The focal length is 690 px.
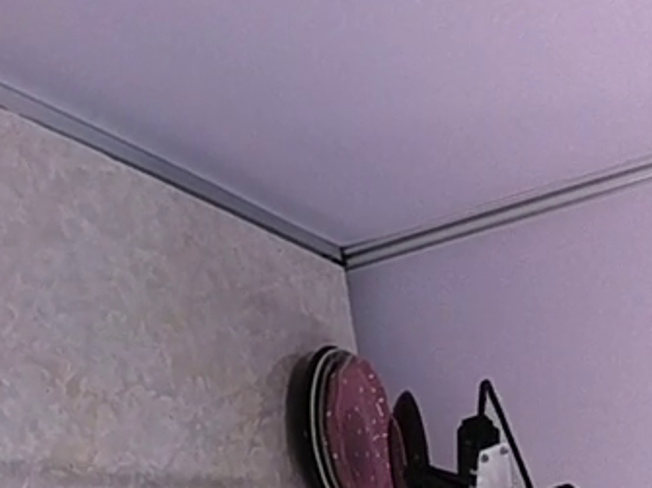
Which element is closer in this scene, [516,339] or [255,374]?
[255,374]

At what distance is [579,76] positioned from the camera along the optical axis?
0.69 metres

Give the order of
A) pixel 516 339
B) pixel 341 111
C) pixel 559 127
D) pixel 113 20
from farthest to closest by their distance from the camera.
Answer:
pixel 516 339
pixel 559 127
pixel 341 111
pixel 113 20

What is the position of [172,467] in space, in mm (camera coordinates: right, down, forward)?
(-129, 191, 556)

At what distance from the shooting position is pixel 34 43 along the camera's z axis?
492 millimetres

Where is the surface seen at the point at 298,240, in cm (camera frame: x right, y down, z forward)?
(-3.8, -0.5, 95.7)

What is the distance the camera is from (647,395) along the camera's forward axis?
876 mm

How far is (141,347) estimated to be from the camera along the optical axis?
0.57 meters

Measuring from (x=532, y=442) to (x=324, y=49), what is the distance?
2.100 feet

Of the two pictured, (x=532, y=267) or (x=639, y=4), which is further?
(x=532, y=267)

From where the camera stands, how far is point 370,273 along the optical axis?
1101 millimetres

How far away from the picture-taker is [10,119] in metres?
0.50

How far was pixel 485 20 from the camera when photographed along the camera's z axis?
0.58 m

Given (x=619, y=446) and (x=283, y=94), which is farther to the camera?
(x=619, y=446)

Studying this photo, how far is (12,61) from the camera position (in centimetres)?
50.3

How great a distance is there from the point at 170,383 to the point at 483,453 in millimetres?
280

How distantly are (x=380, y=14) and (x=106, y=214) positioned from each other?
28.9 cm

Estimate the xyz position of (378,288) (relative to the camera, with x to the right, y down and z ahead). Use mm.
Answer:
(83, 70, 1088)

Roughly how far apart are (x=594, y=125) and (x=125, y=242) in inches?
22.46

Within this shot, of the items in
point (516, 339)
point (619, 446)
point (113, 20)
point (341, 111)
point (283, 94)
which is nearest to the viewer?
point (113, 20)

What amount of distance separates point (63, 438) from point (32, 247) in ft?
0.47

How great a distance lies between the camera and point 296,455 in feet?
2.47

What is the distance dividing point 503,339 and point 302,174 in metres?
0.40
